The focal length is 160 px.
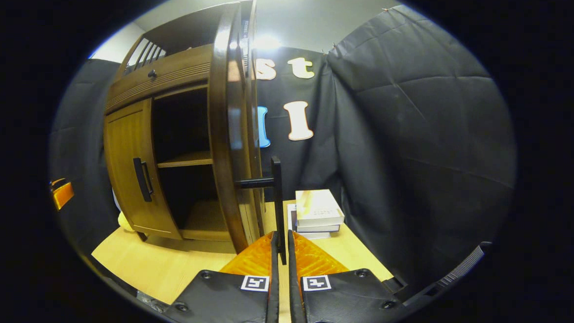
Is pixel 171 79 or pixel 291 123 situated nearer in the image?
pixel 171 79

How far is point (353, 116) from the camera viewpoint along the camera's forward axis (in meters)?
0.897

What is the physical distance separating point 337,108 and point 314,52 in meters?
0.731

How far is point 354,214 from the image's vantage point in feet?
3.027

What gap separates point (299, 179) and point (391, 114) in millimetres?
819

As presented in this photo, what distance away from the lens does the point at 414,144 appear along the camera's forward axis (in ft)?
1.585

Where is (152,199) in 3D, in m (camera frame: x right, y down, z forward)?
(-0.411, 0.127, 0.339)

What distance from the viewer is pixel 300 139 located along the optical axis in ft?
3.714

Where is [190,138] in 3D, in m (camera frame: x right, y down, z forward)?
(-0.444, -0.126, 0.627)

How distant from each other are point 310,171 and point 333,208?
62.2 centimetres

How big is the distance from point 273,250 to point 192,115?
2.424ft

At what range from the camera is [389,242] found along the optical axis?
0.611 meters

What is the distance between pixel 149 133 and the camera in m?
0.308

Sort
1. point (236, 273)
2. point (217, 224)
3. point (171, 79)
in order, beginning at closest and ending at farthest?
point (236, 273)
point (171, 79)
point (217, 224)

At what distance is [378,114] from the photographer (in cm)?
66.0

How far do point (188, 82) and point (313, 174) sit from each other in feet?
3.445

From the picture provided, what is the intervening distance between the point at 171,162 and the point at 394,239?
1.020m

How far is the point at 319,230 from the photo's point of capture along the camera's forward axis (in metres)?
0.544

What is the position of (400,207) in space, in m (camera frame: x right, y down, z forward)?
(0.553, 0.247, 0.589)

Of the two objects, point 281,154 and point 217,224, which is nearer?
point 217,224

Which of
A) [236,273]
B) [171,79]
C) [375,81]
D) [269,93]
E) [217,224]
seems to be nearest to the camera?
[236,273]

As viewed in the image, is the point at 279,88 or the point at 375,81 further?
the point at 279,88

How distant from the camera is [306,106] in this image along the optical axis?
3.659ft
